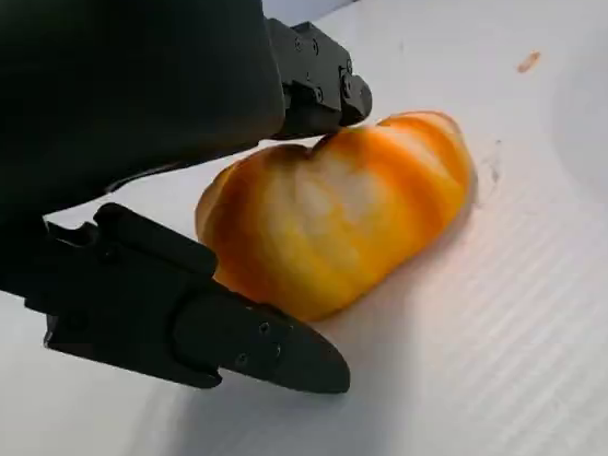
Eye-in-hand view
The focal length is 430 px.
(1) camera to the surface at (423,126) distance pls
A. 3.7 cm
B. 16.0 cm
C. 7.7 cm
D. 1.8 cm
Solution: B
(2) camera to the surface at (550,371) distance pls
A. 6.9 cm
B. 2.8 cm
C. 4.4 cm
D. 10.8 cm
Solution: D
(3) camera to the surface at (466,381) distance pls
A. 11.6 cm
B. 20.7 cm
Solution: A
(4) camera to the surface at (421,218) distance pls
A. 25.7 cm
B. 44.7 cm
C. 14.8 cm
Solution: C
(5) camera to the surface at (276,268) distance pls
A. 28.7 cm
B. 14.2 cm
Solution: B
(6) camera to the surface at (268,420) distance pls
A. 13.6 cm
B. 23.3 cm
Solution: A
